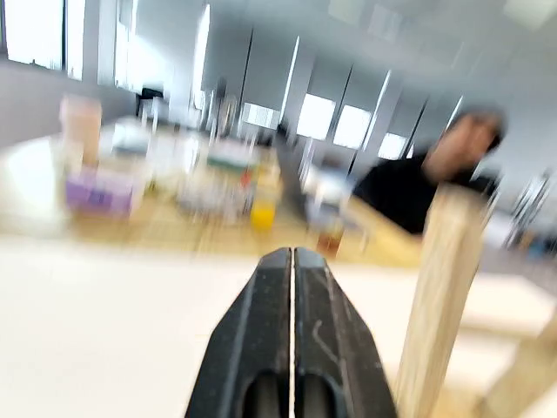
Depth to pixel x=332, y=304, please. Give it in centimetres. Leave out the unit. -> 6.5
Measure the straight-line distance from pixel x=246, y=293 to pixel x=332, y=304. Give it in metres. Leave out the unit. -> 0.022
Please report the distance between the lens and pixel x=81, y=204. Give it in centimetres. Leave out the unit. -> 54.7
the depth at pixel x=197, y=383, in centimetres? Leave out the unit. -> 5.4
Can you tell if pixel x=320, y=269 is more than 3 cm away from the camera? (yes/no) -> Yes.
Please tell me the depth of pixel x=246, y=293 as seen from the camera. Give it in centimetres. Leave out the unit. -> 6.8
